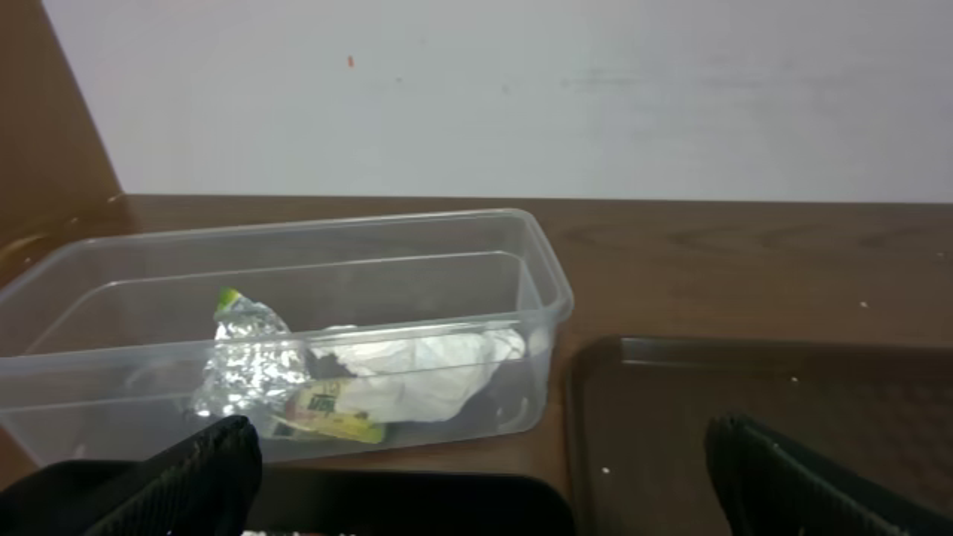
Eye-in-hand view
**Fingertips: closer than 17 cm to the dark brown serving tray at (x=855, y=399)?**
no

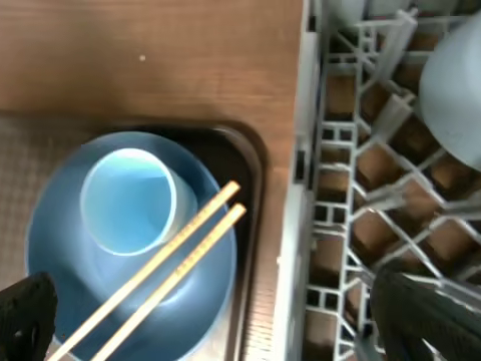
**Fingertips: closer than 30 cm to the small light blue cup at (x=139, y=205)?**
yes

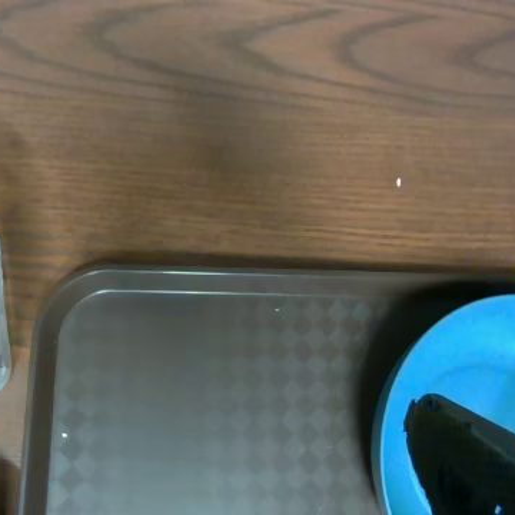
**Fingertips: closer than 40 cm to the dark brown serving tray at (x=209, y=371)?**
yes

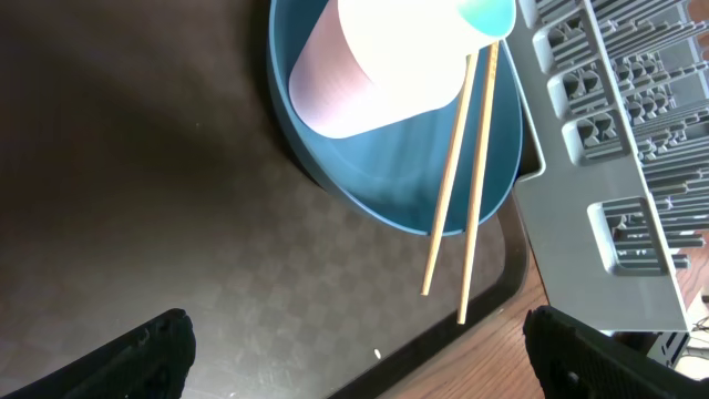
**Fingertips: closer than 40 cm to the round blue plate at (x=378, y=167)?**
yes

